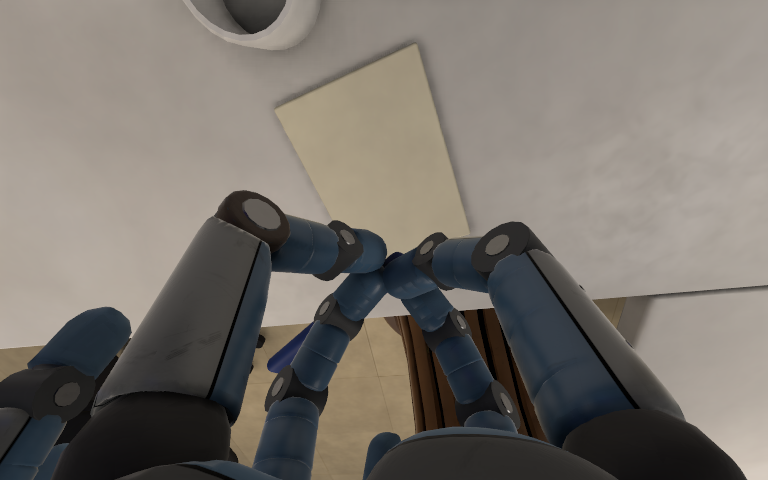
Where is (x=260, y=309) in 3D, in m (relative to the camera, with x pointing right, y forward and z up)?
(-0.031, 0.073, -0.017)

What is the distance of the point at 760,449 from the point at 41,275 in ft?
4.442

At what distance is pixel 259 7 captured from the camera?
269 millimetres

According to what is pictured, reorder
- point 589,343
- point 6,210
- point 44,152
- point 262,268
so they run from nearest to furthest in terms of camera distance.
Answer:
1. point 589,343
2. point 262,268
3. point 44,152
4. point 6,210

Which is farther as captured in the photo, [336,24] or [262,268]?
[336,24]

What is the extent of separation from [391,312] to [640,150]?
0.367 m

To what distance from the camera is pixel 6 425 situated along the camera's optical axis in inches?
3.72

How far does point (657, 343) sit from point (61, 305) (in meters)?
0.965

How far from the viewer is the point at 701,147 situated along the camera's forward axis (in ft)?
1.033

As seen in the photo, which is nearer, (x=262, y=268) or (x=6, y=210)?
(x=262, y=268)

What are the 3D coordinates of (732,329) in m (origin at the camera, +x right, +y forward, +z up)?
(0.524, 0.440, -0.134)

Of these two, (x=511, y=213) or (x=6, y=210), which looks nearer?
(x=511, y=213)

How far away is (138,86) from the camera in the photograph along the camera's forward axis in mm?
311

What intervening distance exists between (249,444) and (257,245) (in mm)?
2774

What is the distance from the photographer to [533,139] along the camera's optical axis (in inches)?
12.56

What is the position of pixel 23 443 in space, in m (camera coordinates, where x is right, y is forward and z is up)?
(-0.117, 0.095, -0.066)

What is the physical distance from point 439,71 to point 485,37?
49 millimetres

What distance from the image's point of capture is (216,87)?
1.011ft

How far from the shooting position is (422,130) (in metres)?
0.313

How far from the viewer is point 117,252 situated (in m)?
0.423

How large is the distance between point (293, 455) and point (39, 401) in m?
0.088

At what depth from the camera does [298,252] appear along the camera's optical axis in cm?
10.2

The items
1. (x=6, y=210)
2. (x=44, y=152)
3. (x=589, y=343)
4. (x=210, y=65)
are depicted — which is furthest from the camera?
(x=6, y=210)
